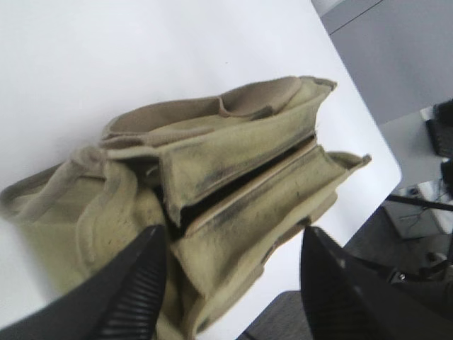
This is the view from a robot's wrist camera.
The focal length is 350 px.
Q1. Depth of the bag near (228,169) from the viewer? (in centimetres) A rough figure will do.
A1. 21 cm

